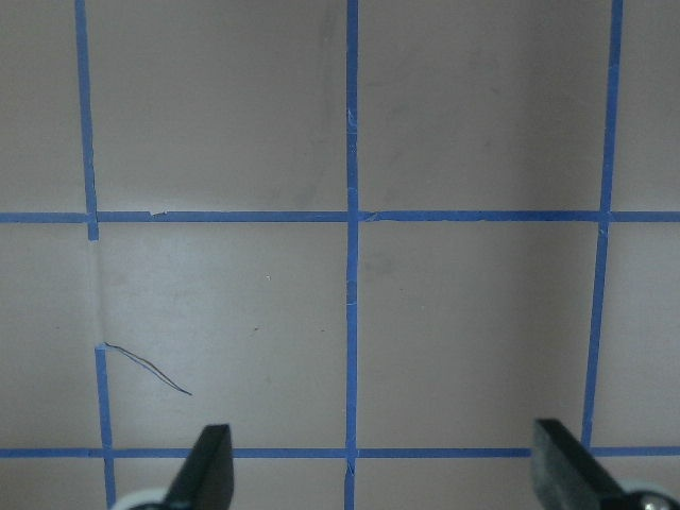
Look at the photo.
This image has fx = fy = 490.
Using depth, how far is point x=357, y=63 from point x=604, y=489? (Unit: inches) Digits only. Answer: 16.1
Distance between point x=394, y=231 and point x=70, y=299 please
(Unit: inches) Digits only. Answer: 12.6
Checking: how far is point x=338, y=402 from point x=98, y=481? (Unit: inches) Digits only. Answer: 10.3
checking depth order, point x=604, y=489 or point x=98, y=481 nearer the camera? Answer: point x=604, y=489
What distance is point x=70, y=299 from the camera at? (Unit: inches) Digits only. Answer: 18.8
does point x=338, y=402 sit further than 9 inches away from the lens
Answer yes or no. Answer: yes
